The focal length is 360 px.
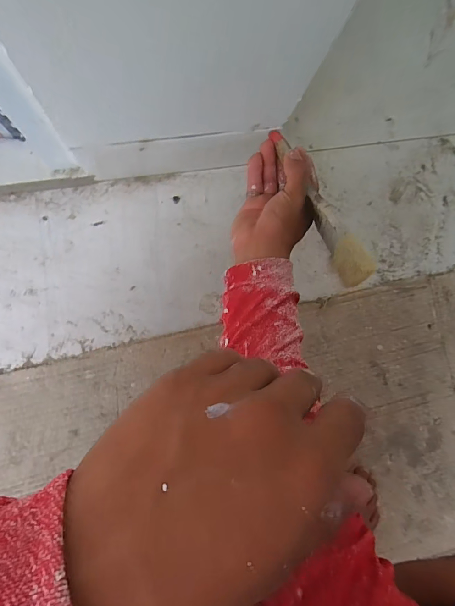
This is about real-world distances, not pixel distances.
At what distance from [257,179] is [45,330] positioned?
0.327m

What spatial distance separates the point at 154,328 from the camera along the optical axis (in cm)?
48.7

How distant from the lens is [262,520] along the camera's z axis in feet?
0.360

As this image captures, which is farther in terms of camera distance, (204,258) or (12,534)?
(204,258)

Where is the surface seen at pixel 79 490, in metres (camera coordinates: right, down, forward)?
(-0.048, 0.061, 0.117)

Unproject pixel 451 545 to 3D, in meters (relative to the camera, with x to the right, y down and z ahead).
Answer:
(0.331, 0.359, 0.536)

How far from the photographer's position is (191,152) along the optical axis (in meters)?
0.467

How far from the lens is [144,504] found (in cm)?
10.9

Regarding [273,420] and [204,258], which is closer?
[273,420]

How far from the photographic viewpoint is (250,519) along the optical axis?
0.109 m

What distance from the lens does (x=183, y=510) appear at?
0.108 m

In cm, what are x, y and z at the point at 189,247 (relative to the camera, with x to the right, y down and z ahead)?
(-5.3, -7.7, 49.7)

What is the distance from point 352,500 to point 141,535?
0.099m

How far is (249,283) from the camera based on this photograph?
34.6 centimetres

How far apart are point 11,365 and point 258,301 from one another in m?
0.334

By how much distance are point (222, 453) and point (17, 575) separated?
0.064 meters

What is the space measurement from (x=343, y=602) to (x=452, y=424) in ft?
1.438

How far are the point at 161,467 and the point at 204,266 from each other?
1.308 ft

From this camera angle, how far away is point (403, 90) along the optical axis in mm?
551

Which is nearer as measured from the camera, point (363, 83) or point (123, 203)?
point (123, 203)

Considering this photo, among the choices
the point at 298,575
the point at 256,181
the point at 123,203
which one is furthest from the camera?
the point at 123,203

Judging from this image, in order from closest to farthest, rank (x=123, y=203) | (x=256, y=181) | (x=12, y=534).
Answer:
(x=12, y=534)
(x=256, y=181)
(x=123, y=203)

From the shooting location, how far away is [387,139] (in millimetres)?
546
